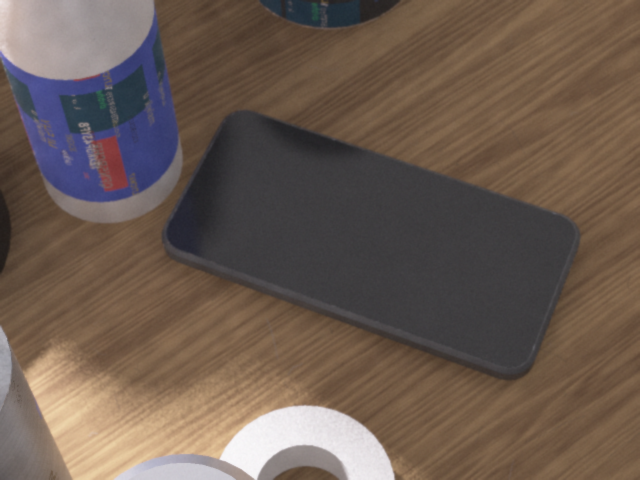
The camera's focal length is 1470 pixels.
distance from camera to the phone (centimeters) ... 54.0
the phone length (centimeters) ... 14.5
